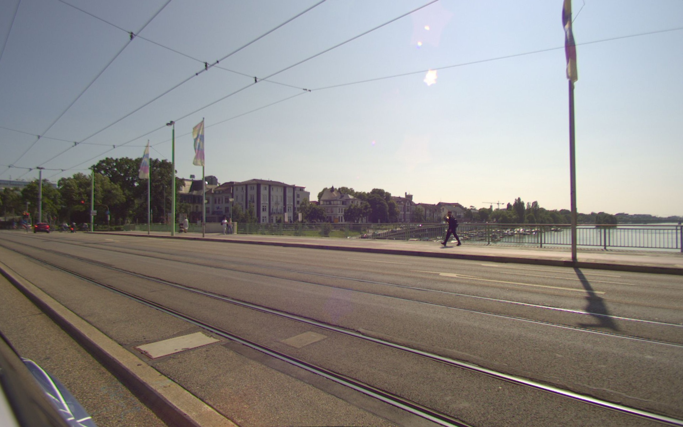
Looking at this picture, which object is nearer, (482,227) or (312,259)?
(312,259)

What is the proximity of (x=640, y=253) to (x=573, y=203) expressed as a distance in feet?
13.4

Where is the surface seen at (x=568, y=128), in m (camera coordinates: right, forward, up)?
(8.10, 12.35, 2.84)

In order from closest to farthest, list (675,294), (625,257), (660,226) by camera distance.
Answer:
(675,294) → (625,257) → (660,226)

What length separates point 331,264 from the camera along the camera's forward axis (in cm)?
1253

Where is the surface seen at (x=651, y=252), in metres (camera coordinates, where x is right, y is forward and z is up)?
(12.63, 14.22, -1.55)

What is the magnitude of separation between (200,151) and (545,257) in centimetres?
2637

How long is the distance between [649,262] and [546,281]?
5.49 metres

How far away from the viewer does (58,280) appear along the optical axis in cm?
842

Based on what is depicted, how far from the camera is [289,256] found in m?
16.0

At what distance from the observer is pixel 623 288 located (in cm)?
768

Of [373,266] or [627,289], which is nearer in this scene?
[627,289]

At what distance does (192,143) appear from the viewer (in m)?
29.5

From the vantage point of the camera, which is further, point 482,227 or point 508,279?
point 482,227

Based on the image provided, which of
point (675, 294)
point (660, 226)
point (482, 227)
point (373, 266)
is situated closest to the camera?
point (675, 294)

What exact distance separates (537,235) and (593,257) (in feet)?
14.3

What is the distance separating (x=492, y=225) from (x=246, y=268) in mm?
13616

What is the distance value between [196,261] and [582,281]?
11.5m

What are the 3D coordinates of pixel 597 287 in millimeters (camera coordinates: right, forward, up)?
(5846, 7941, -1628)

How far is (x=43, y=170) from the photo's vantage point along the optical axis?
7376 centimetres

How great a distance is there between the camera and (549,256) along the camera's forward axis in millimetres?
13651

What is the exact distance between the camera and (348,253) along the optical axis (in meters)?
17.6

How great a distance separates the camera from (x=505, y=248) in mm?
17013
